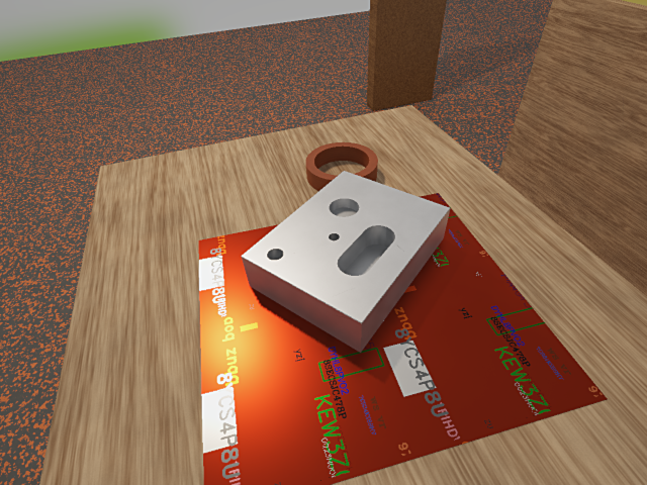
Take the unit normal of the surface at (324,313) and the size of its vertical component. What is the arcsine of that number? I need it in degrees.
0 degrees.

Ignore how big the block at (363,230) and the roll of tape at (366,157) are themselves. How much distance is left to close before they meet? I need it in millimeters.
9 mm.

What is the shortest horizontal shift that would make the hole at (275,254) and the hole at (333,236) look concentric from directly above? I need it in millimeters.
61 mm.

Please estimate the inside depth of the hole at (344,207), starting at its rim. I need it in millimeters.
13 mm.

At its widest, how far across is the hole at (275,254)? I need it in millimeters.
16 mm.

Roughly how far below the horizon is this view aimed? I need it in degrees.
43 degrees.

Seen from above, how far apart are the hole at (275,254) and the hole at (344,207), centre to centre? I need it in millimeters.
97 mm.

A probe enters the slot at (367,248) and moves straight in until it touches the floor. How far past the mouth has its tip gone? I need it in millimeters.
27 mm.

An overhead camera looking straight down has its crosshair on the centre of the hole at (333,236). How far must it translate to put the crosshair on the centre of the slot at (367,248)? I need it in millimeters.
37 mm.

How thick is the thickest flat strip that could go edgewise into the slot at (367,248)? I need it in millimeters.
32 mm.

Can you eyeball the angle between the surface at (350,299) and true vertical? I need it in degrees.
90 degrees.

